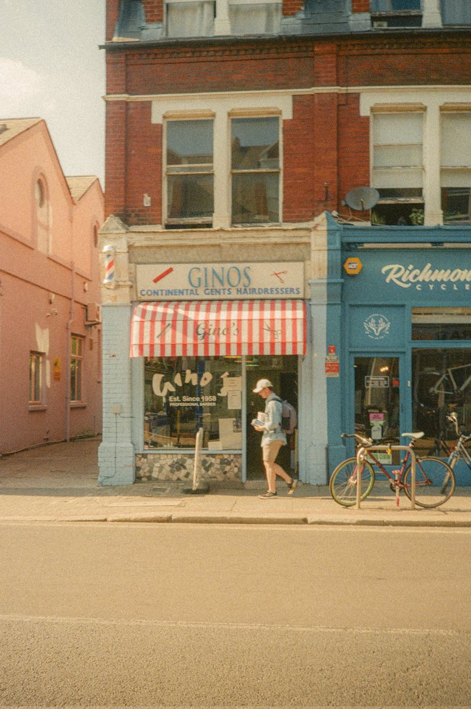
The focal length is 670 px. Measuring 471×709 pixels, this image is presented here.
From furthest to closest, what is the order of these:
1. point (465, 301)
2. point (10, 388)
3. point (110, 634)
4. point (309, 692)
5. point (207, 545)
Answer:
point (10, 388) > point (465, 301) > point (207, 545) > point (110, 634) > point (309, 692)

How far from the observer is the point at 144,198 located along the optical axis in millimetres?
13031

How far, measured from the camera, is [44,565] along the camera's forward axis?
6.90m

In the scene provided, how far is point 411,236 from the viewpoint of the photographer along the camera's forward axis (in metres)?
12.5

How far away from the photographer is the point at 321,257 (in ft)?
40.7

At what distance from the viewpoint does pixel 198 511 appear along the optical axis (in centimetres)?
1002

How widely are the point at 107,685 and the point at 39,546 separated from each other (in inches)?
162

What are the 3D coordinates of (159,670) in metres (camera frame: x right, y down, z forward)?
(-0.48, 2.01, 4.26)

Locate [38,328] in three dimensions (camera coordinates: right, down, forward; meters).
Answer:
(-5.61, -0.75, 19.00)

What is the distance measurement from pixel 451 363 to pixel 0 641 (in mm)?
9869

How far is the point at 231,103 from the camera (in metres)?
12.9

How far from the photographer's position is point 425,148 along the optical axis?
1285 centimetres

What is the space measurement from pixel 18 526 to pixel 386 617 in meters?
5.79

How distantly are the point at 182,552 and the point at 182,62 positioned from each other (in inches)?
379

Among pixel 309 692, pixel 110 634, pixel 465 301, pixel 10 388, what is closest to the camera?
pixel 309 692

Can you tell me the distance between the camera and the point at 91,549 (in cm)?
775

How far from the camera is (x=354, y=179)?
41.8 feet

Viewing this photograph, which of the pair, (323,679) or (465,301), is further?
(465,301)

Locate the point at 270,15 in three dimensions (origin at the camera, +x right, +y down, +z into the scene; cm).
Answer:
(69, -662, 1302)

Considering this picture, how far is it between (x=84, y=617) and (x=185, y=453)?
744 cm

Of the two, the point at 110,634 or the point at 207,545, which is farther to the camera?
the point at 207,545

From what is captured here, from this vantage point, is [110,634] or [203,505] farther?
[203,505]

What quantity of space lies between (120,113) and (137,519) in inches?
313
